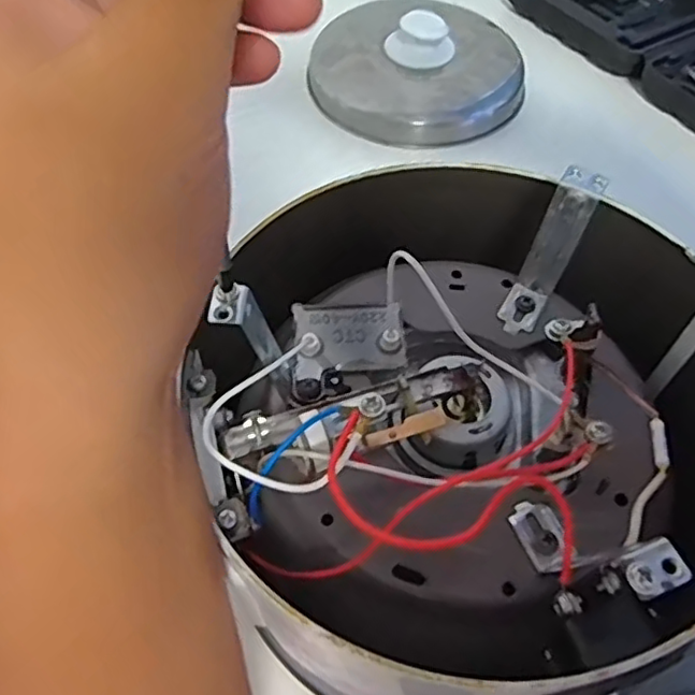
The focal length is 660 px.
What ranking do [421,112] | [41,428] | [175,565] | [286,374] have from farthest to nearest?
[421,112]
[286,374]
[175,565]
[41,428]

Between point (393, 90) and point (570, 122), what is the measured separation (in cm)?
16.5

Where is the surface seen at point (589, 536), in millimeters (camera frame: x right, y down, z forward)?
(85, 66, 238)

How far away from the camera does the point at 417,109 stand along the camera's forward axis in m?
0.51

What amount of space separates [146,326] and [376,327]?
0.569 feet

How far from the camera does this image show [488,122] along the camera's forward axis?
54.9 centimetres

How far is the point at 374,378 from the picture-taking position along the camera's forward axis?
27.1cm

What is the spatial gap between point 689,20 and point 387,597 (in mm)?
659

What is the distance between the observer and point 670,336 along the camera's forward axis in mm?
289

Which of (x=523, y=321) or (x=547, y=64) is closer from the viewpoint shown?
(x=523, y=321)

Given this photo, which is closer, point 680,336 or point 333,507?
point 333,507

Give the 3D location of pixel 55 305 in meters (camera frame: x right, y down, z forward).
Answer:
(-0.047, -0.007, 0.105)

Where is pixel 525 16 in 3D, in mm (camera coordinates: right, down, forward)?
(175, -328, 630)

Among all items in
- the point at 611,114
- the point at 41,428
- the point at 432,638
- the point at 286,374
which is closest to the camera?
the point at 41,428

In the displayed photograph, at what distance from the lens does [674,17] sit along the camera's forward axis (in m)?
0.64

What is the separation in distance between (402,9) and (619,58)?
0.20m

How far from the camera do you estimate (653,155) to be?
1.786ft

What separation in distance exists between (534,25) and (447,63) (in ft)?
0.48

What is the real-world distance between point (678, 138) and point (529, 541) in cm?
45.4

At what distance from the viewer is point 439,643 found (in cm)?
23.4

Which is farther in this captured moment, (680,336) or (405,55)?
(405,55)

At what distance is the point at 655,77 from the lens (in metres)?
0.55

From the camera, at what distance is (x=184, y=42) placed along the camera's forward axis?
0.325 ft
